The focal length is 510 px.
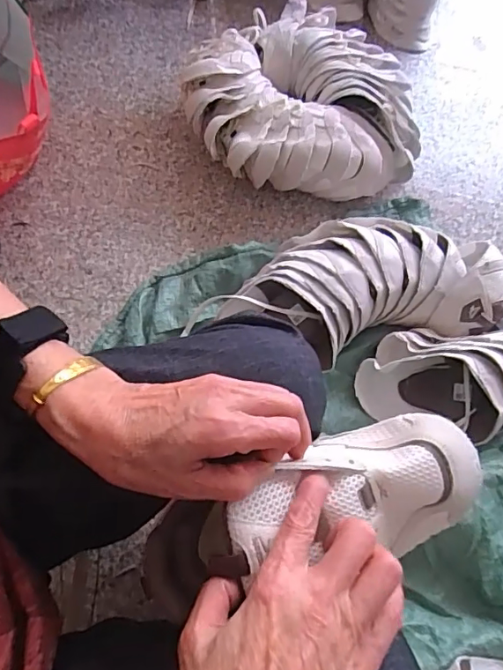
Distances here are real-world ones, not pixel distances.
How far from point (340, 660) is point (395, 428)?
15.8 cm

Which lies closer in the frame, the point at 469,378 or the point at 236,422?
the point at 236,422

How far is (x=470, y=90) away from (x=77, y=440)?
1.003m

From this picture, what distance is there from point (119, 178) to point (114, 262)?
0.161 metres

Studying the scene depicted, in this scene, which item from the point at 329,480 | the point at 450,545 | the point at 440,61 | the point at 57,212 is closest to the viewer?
the point at 329,480

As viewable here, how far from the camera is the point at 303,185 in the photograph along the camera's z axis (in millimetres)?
805

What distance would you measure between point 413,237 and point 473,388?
0.233 metres

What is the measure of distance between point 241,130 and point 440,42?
1.646ft

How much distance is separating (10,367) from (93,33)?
936 mm

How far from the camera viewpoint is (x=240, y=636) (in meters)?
0.261

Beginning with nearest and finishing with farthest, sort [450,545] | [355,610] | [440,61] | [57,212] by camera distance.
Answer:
1. [355,610]
2. [450,545]
3. [57,212]
4. [440,61]

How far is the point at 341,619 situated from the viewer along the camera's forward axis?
0.871ft

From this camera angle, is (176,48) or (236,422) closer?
(236,422)

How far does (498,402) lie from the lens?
2.170 ft

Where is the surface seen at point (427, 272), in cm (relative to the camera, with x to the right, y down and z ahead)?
(25.0, -8.8, 70.8)

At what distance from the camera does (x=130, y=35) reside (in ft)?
3.209

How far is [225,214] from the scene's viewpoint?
2.819 feet

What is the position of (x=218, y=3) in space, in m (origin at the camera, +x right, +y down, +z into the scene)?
(-0.070, -0.687, 1.014)

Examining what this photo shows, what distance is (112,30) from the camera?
0.982 m

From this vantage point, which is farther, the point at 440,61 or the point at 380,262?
the point at 440,61

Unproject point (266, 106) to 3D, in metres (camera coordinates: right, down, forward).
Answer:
(0.023, -0.357, 0.771)

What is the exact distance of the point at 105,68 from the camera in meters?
0.955

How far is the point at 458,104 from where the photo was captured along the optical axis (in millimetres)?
937
